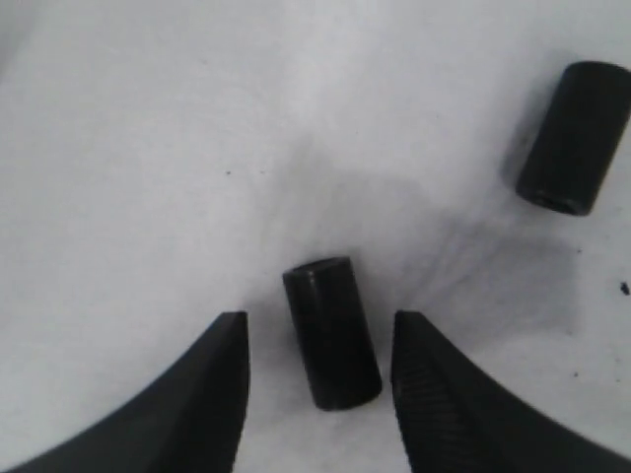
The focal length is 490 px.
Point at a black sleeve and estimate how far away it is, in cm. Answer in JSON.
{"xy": [332, 332], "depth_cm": 11.6}
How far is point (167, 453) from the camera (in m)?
0.06
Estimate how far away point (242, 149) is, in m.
0.13
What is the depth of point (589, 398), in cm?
12.8
